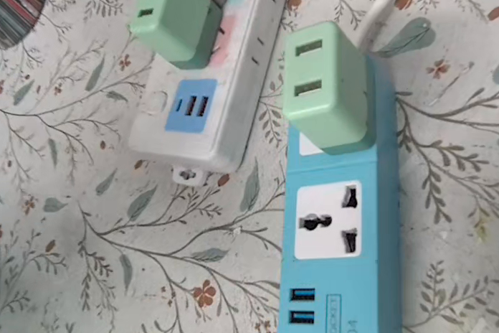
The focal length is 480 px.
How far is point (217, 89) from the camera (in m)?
0.294
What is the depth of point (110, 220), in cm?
35.4
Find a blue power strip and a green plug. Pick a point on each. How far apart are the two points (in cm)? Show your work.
Blue power strip: pixel (340, 237), depth ~ 22.2 cm
Green plug: pixel (326, 97), depth ~ 19.3 cm
Gap across the image ~ 5.7 cm
Depth gap = 22.2 - 19.3 = 2.9 cm
Distance = sqrt(gap across the image**2 + depth gap**2) = sqrt(5.7**2 + 2.9**2) = 6.4 cm
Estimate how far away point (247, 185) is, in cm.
29.8
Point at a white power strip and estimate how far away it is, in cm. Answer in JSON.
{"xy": [202, 151], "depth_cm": 28.5}
